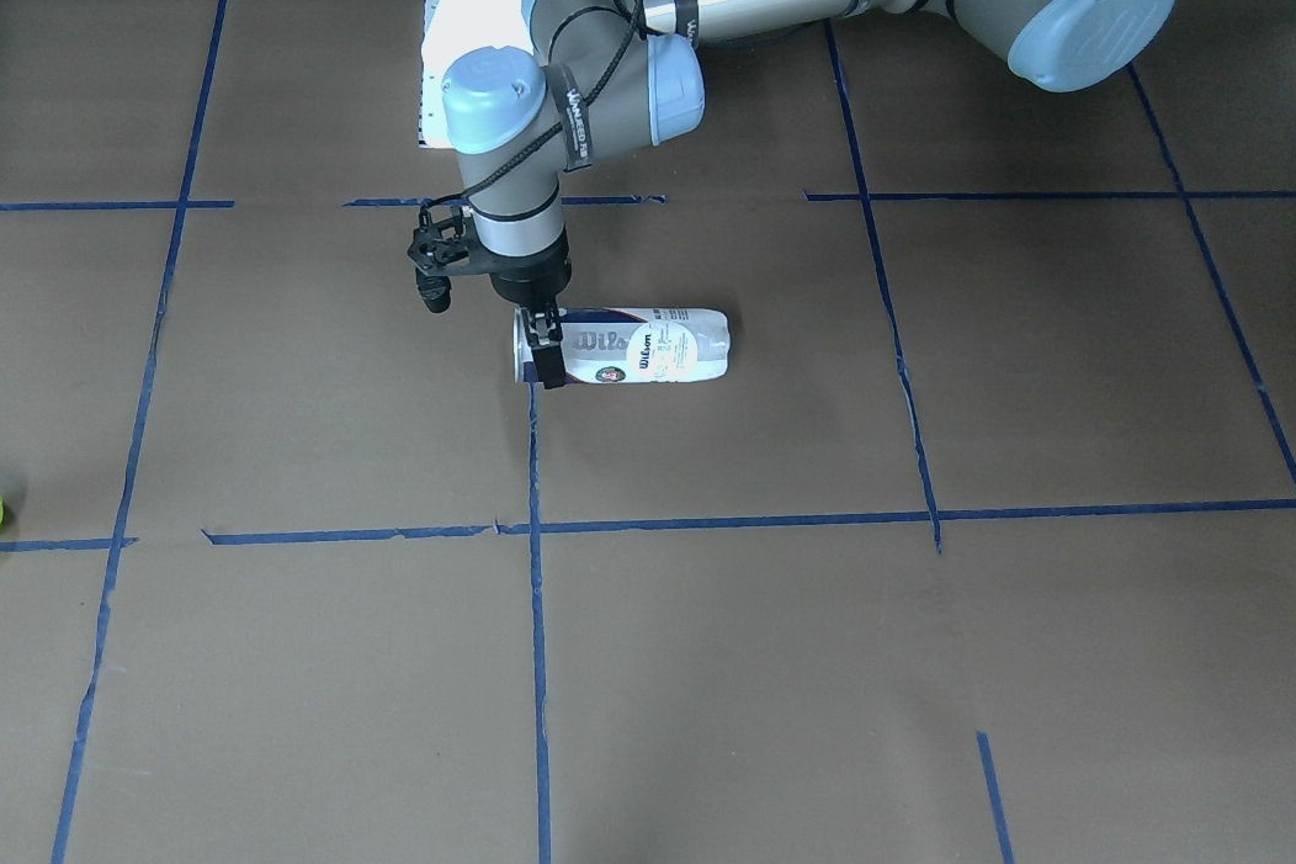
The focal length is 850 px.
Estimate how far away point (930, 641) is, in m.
0.808
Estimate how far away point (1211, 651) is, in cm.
81.4
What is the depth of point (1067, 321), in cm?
96.3
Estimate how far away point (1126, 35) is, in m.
0.692
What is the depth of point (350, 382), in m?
0.887
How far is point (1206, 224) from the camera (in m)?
1.022
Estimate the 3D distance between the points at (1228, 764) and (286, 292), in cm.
102.9
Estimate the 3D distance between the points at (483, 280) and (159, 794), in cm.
58.2
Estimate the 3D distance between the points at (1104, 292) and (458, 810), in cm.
88.6
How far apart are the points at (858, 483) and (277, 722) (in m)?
0.598
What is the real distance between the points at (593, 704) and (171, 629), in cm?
39.2
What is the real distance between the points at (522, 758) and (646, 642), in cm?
15.0
